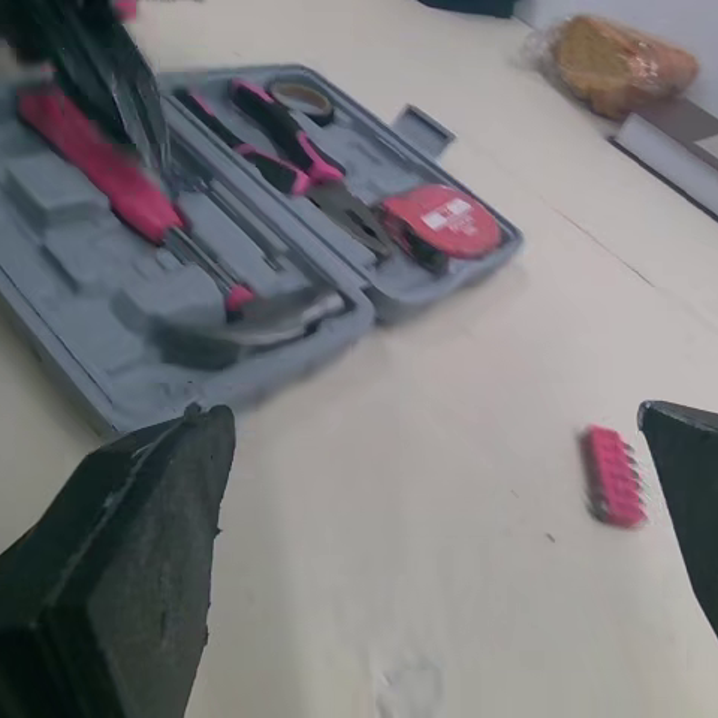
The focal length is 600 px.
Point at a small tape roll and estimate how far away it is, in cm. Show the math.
Location: (298, 96)
Endpoints: (274, 82), (333, 115)
Size in pixels = √((333 - 274)² + (115 - 82)²) = 68 px
Actual size ≈ 4.5 cm
Depth = focal length · actual size / size in pixels = 600 · 4.5 / 68 = 39.7 cm
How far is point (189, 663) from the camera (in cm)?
7.5
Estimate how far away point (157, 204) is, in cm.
25.9
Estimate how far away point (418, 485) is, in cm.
23.9
